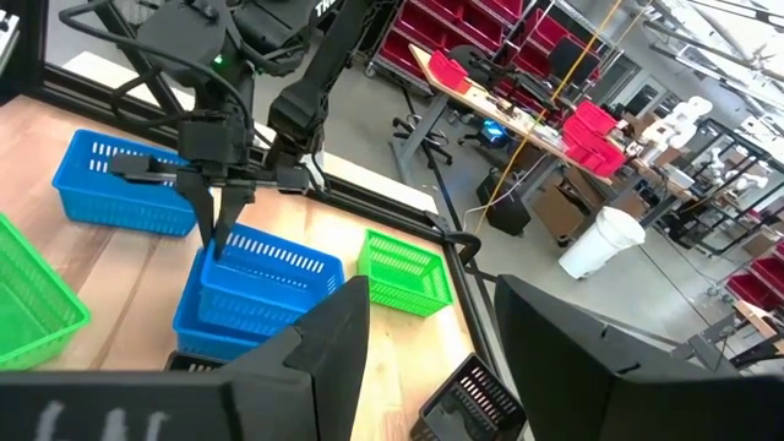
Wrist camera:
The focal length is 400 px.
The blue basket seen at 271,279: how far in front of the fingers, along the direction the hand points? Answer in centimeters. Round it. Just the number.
34

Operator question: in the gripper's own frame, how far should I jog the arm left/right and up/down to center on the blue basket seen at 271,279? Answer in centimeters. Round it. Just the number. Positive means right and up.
(-16, -18)

